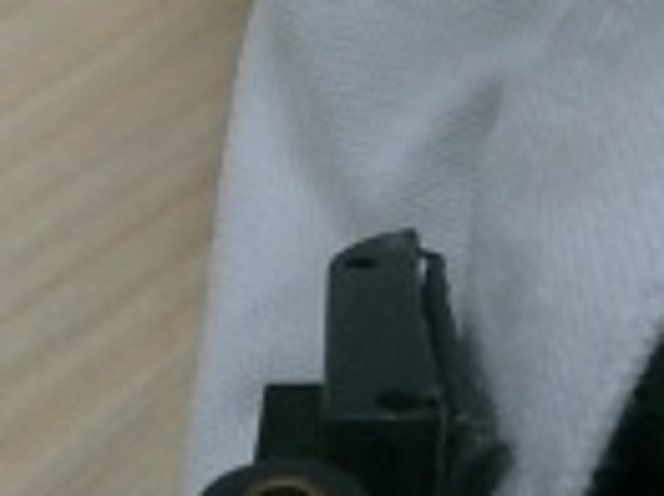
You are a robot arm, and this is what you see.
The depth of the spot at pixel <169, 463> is 0.129 m.
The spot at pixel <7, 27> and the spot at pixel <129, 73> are 0.023 m apart.
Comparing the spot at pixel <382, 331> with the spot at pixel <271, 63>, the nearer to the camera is the spot at pixel <382, 331>.
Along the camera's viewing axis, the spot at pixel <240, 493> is 0.072 m out.
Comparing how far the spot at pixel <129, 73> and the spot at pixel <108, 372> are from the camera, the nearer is the spot at pixel <108, 372>.
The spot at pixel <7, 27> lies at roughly 0.174 m from the camera.
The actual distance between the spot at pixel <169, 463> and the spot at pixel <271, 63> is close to 0.060 m.
